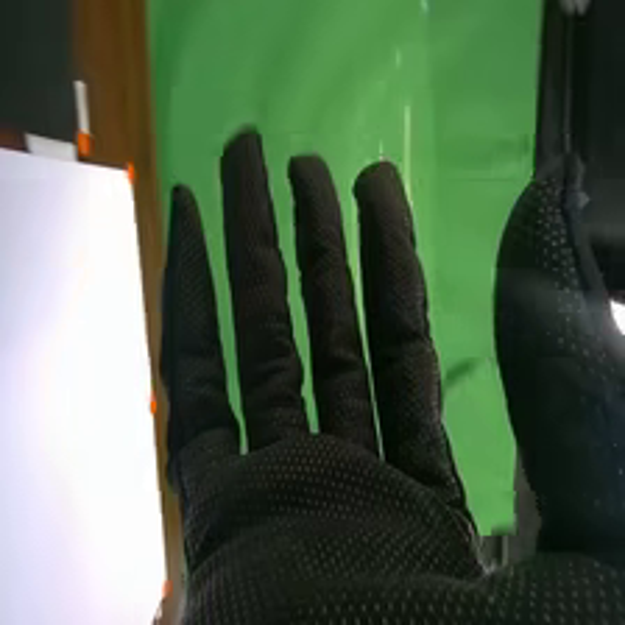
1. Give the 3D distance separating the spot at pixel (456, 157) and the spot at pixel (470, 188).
About 8.9 centimeters.
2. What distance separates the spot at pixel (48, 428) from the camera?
About 23.5 centimeters.
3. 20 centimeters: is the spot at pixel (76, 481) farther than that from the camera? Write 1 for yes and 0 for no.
1
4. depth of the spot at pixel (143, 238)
About 36.9 centimeters.
